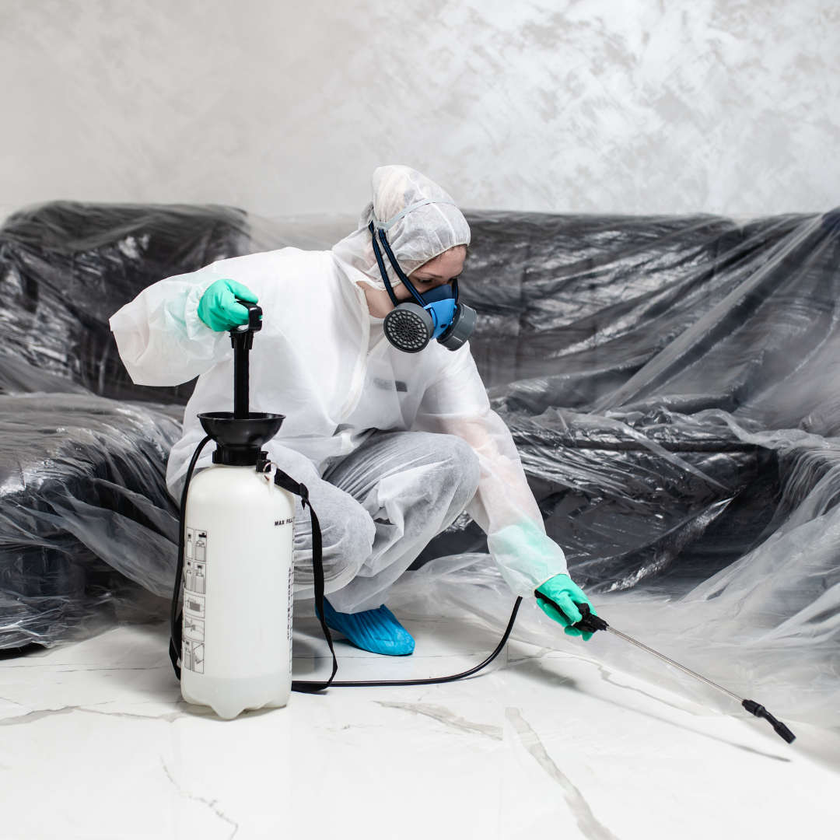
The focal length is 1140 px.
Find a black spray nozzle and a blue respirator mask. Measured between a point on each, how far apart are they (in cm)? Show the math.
Black spray nozzle: at (600, 624), depth ~ 187.0 cm
Blue respirator mask: at (421, 306), depth ~ 195.8 cm
Offset in the image plane ~ 60.5 cm
Depth offset = 195.8 - 187.0 = 8.8 cm
Straight-line distance = sqrt(offset in the image plane**2 + depth offset**2) = sqrt(60.5**2 + 8.8**2) = 61.1 cm
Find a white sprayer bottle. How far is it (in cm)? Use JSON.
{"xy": [236, 562], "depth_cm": 170.1}
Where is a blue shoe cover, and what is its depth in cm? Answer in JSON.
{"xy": [371, 630], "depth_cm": 208.2}
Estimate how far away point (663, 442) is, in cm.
244.8
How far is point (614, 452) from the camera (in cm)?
244.8
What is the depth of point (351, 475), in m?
2.106
